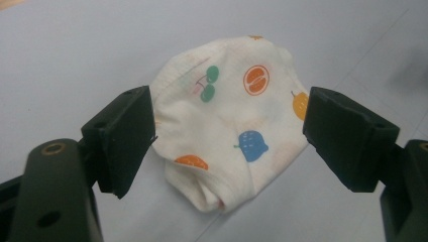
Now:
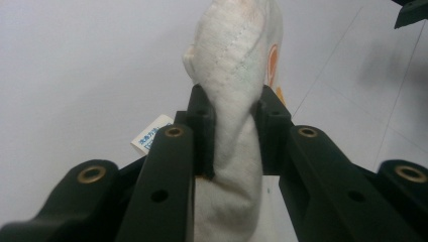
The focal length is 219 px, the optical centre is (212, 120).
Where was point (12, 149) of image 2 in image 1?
[76, 100]
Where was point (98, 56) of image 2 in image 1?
[149, 34]
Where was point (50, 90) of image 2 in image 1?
[108, 57]
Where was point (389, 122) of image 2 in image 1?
[418, 125]
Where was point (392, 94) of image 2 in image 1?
[425, 99]
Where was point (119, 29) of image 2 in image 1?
[169, 13]
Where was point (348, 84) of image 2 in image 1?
[379, 84]
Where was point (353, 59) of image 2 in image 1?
[388, 62]
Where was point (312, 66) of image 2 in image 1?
[344, 63]
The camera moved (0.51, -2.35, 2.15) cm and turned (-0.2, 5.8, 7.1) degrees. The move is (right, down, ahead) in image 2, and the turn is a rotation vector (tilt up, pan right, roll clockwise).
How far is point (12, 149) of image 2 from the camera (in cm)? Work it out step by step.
Same point in image 1: (76, 100)
Lens distortion: small
Without the rotation = (76, 100) rotated by (0.2, -5.8, -7.1) degrees = (41, 117)
Shift in y = 117 - 149 = -32 px
Pixels from centre = 117 - 120 = -3 px
Depth = (focal length · move down - pixels from centre · move ahead) / shift = (219 · (-2.35) - (-3) · 2.15) / (-32) = (-514.65 - (-6.45)) / (-32) = -508.2 / (-32) = 15.9 cm
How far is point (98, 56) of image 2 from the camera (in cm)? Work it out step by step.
Same point in image 1: (149, 34)
Lens distortion: small
Without the rotation = (149, 34) rotated by (0.2, -5.8, -7.1) degrees = (113, 40)
Shift in y = 40 - 56 = -16 px
Pixels from centre = 40 - 120 = -80 px
Depth = (focal length · move down - pixels from centre · move ahead) / shift = (219 · (-2.35) - (-80) · 2.15) / (-16) = (-514.65 - (-172)) / (-16) = -342.65 / (-16) = 21.4 cm
